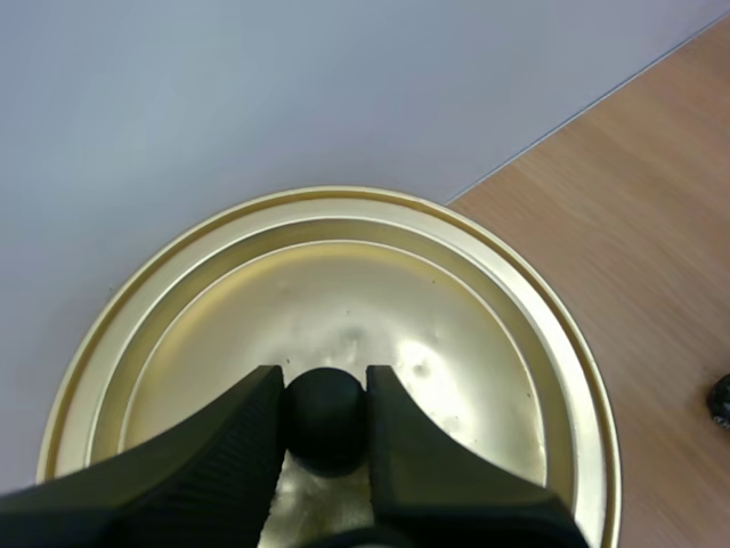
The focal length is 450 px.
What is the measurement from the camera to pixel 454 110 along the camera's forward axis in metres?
0.35

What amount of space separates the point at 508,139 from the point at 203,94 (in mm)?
250

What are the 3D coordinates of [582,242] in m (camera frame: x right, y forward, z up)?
(0.144, 0.305, 0.021)

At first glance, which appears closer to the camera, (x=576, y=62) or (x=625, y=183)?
(x=625, y=183)

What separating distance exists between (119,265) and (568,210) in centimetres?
31.6

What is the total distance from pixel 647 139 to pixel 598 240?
111 millimetres

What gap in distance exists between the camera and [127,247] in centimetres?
30.7

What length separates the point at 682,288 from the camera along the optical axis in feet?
0.95

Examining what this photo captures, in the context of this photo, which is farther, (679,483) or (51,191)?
(51,191)

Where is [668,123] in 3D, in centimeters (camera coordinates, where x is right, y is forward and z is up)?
(23.9, 35.5, 12.1)

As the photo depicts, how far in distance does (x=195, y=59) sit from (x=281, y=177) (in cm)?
15.2

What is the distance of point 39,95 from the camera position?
36.6 centimetres

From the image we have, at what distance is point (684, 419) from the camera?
25.0cm

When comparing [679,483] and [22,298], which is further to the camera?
[22,298]

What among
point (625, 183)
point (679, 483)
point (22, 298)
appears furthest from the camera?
point (625, 183)

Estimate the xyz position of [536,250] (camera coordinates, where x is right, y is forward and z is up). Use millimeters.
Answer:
(112, 303, 15)

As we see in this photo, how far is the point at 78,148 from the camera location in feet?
1.13

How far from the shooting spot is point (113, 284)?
0.29 meters

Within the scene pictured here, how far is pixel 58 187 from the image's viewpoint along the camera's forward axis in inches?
13.00

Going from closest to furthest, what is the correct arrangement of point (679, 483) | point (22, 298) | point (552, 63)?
point (679, 483) → point (22, 298) → point (552, 63)

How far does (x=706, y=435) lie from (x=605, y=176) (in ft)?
0.61

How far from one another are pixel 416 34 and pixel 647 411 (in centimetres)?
33.9

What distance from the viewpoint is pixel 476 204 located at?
1.051 ft
